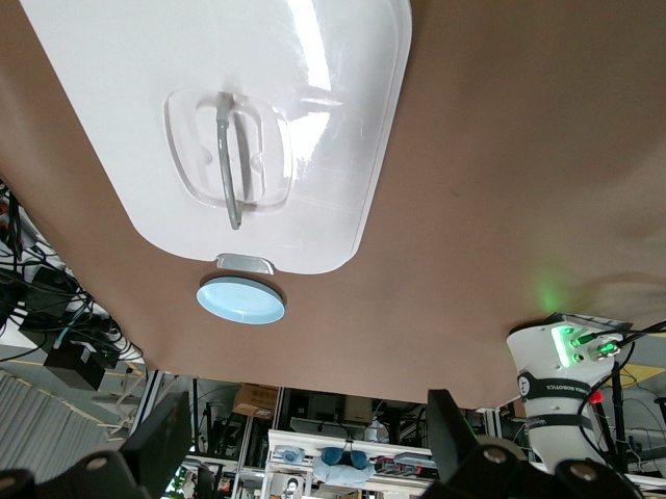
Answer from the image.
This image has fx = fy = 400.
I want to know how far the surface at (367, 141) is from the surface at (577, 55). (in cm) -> 24.9
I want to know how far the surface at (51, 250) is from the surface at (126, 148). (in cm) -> 62.6
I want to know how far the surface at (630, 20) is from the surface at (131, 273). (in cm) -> 86.0
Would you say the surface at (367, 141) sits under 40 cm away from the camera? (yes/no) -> yes
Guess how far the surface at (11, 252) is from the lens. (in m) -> 0.733
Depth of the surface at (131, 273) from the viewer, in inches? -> 32.3
